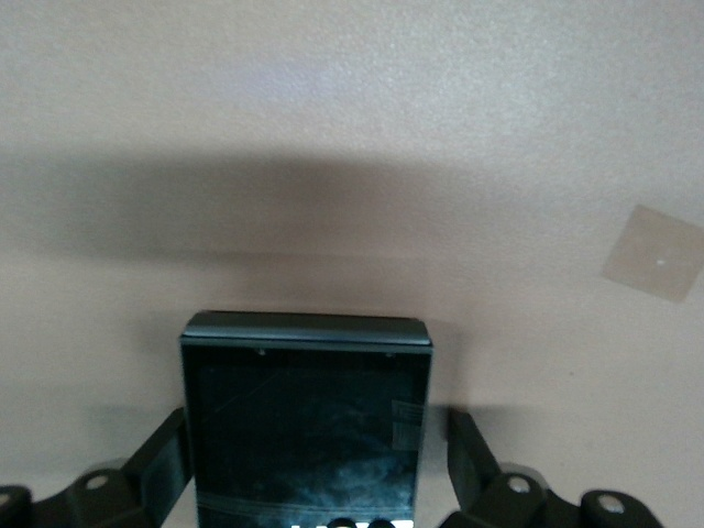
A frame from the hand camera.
Judge whether the spot at x=243, y=354 lies more than 6 centimeters away from the camera. Reply YES or NO. -> YES
depth from camera for the spot at x=17, y=165
Measure in cm. -> approximately 12.0 centimeters
Is the spot at x=95, y=21 less than 23 centimeters out from the lens? Reply YES or NO. -> YES
Camera distance of the spot at x=347, y=54 (cm)? -> approximately 11.4 centimeters
